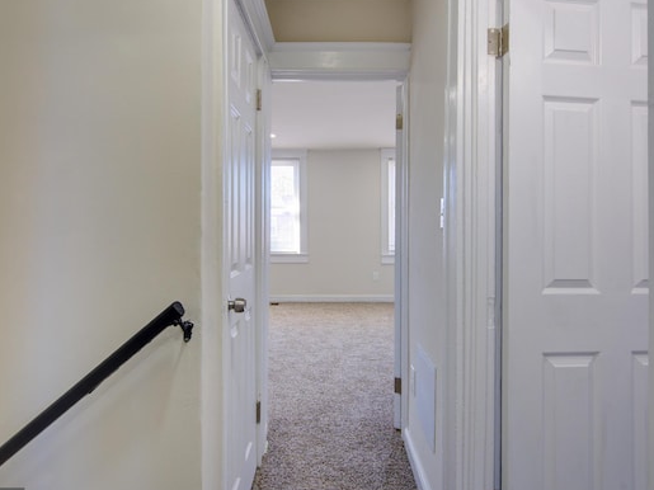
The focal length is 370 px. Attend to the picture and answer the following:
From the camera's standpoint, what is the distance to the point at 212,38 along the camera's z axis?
1053 millimetres

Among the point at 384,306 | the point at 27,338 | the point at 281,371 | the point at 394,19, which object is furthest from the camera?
the point at 384,306

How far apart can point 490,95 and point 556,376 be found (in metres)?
0.93

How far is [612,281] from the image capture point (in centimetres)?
117

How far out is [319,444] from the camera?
2.06m

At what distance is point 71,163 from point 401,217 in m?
1.63

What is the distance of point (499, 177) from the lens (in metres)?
1.18

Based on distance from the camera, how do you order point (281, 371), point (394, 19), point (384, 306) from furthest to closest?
point (384, 306) → point (281, 371) → point (394, 19)

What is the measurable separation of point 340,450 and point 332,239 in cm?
439

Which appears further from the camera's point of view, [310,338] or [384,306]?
[384,306]

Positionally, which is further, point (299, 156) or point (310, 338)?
point (299, 156)

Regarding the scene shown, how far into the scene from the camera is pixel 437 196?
1.47m

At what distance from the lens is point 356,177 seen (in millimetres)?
6132

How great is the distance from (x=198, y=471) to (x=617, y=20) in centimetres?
186

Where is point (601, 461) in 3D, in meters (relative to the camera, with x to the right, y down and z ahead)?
(0.89, 0.70, 1.16)

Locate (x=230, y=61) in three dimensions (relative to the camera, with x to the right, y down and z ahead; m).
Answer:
(-0.34, -0.66, 1.35)

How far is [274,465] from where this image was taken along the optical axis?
74.7 inches

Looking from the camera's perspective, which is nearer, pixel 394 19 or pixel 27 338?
pixel 27 338

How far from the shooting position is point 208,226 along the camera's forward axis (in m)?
1.06

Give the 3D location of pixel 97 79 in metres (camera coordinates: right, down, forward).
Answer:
(-0.61, -0.44, 1.02)

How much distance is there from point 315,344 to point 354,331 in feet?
2.19

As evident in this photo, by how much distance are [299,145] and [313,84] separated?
2360 mm

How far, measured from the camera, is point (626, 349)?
1166mm
